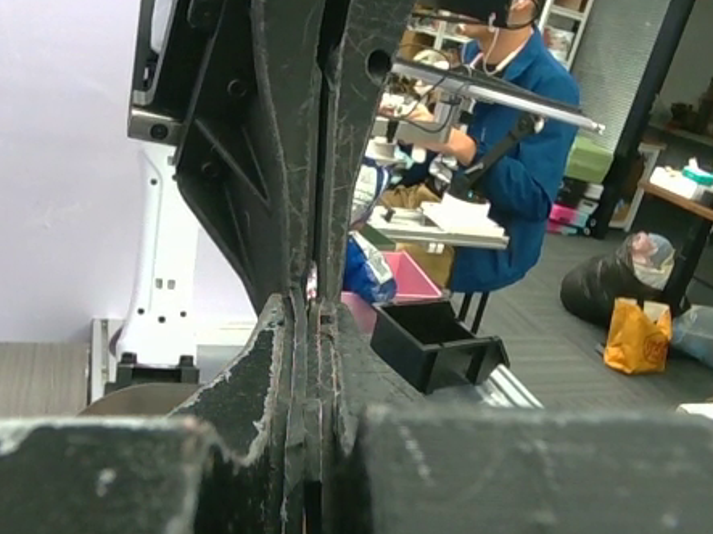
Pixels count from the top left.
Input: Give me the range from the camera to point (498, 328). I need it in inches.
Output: It's roughly 122.4 inches from the lens.
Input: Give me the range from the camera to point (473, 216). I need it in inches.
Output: It's roughly 59.0 inches from the lens.
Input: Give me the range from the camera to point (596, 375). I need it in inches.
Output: It's roughly 114.6 inches from the lens.
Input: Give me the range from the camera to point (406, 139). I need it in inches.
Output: It's roughly 39.1 inches from the lens.
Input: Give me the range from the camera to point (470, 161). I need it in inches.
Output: It's roughly 59.9 inches from the lens.
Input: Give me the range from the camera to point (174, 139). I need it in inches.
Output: It's roughly 8.0 inches from the lens.
